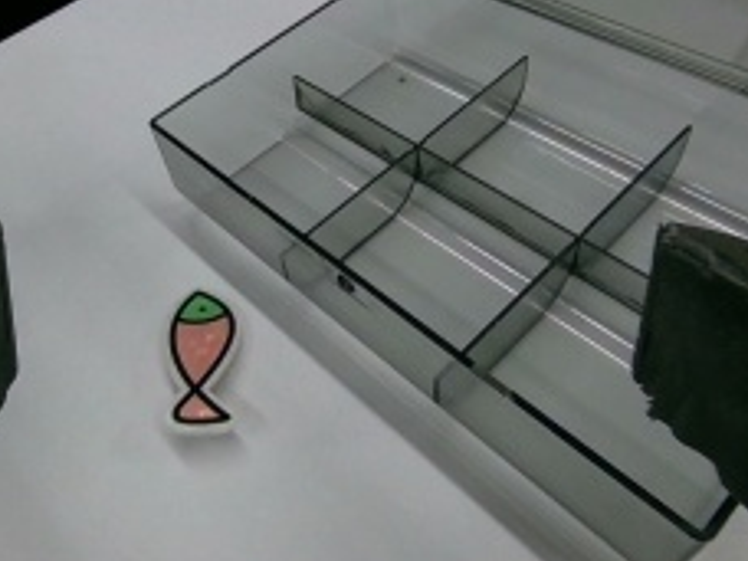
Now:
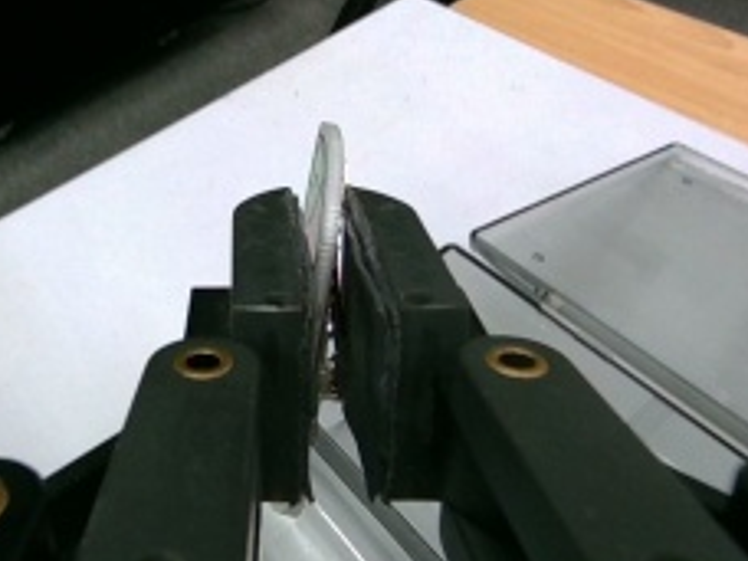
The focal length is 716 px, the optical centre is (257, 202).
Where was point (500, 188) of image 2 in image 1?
out of view
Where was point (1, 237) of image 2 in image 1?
[34, 36]
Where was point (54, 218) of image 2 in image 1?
[77, 19]
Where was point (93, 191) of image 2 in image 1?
out of view
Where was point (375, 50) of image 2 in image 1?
out of view
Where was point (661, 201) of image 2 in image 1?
out of view
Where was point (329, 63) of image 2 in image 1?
out of view
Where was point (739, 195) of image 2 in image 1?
out of view
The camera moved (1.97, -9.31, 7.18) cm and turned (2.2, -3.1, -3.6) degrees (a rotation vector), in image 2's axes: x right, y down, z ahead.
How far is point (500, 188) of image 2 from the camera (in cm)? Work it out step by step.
Match in image 1: out of view, so can't triangulate
Depth by eye ≈ 27.8 cm
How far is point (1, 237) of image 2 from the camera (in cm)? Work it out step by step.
Match in image 1: (34, 36)
Lens distortion: small
Without the rotation = (34, 36) rotated by (-2.2, 3.1, 3.6) degrees = (87, 55)
Shift in y = 55 − 237 = -182 px
Pixels from centre = 55 − 202 = -147 px
Depth = (focal length × move down − pixels from centre × move ahead) ÷ shift = (716 × (-9.31) − (-147) × 7.18) ÷ (-182) = (-6665.96 − (-1055.46)) ÷ (-182) = -5610.5 ÷ (-182) = 30.8 cm
